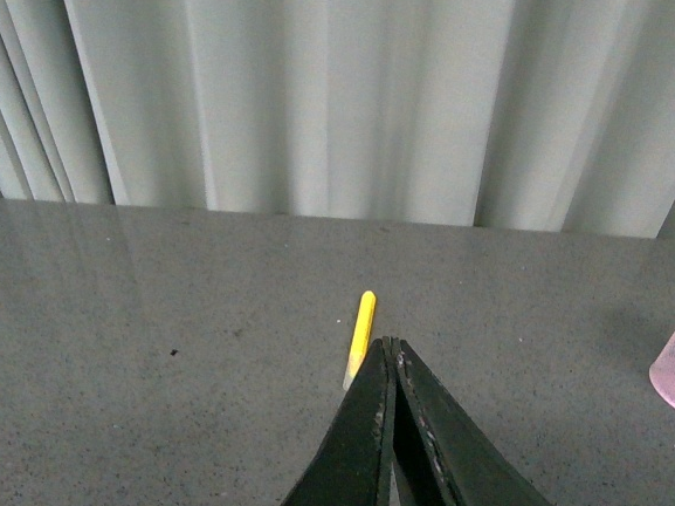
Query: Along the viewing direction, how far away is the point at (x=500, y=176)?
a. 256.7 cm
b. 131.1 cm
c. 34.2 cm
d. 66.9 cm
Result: d. 66.9 cm
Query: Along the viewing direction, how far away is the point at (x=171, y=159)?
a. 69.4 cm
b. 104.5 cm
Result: a. 69.4 cm
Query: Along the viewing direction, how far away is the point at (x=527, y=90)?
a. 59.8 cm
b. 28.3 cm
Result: a. 59.8 cm
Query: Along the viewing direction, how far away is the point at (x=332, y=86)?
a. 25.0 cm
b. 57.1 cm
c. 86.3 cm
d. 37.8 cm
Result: b. 57.1 cm
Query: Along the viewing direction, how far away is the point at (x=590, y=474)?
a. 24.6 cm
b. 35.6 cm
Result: b. 35.6 cm
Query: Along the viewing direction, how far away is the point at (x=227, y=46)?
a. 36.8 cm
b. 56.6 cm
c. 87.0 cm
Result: b. 56.6 cm
